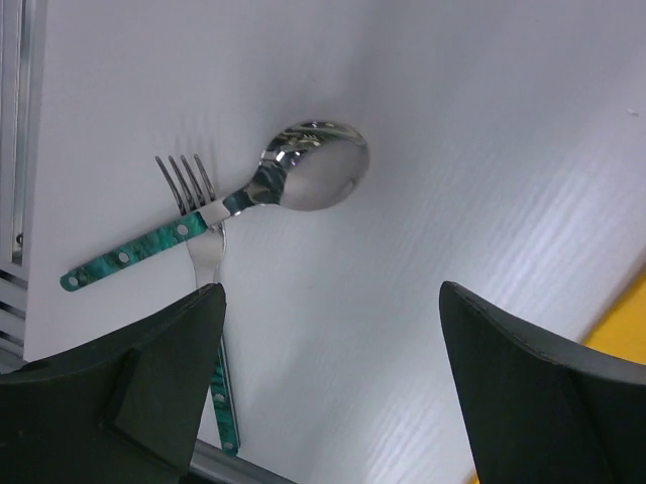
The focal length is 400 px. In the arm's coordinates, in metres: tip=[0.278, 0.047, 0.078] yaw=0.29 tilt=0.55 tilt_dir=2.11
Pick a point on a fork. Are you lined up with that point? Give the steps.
Fork: pixel (207, 247)
Going straight down, the gripper lands at: (350, 239)
Error right in the image ≈ -0.084 m
Error up in the image ≈ -0.009 m
Image right, in the arm's axes = (cos(yaw), sin(yaw)) = (cos(0.29), sin(0.29)) = (0.958, 0.286)
Image up, in the arm's axes = (-sin(yaw), cos(yaw)) = (-0.286, 0.958)
Move = error right · image right + error up · image up = -0.084 · (0.958, 0.286) + (-0.009) · (-0.286, 0.958) = (-0.078, -0.033) m
New position = tip + move = (0.278, 0.047) + (-0.078, -0.033) = (0.200, 0.014) m
Length of the move = √((-0.078)² + (-0.033)²) = 0.085 m
Lined up (within 0.02 m)? 0.085 ≥ 0.02, so no
